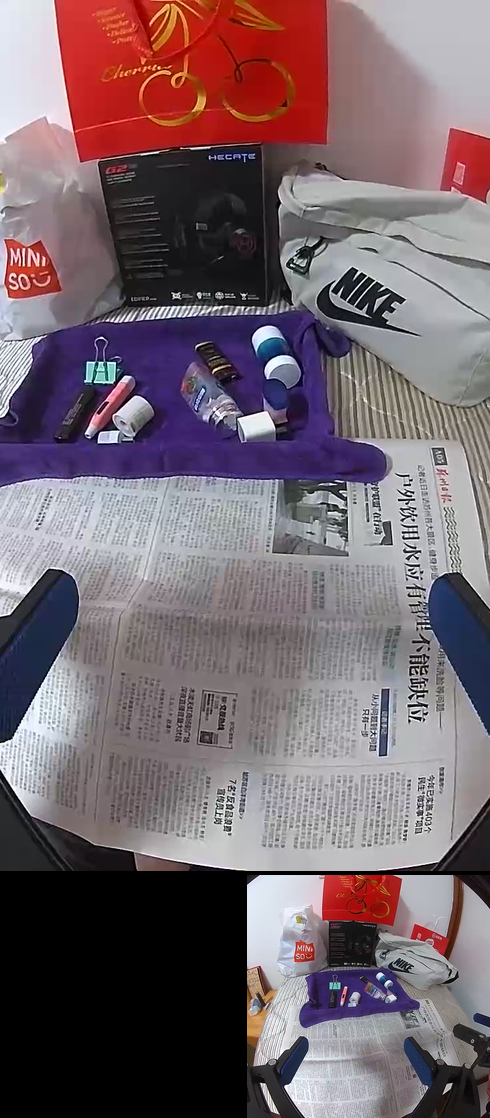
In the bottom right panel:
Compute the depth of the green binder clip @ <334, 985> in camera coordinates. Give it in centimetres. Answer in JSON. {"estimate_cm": 41.1}
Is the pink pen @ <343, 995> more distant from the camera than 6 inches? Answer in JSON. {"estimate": true}
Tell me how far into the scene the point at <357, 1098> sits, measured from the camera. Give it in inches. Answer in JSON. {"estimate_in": 6.7}
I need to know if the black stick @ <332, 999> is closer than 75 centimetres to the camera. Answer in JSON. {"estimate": true}
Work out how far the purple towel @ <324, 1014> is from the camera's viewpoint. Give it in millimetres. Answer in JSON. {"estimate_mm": 297}
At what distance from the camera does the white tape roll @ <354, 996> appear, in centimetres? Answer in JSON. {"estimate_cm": 36.1}
